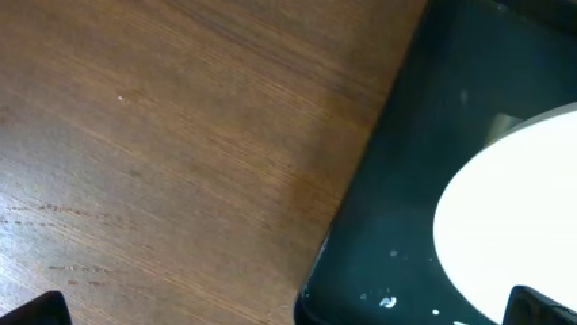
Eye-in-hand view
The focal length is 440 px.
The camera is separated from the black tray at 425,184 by 0.317 meters.
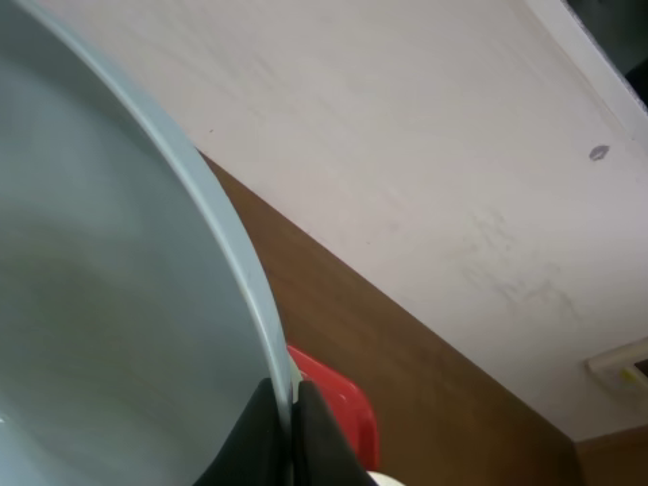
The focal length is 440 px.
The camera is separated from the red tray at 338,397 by 0.492 meters.
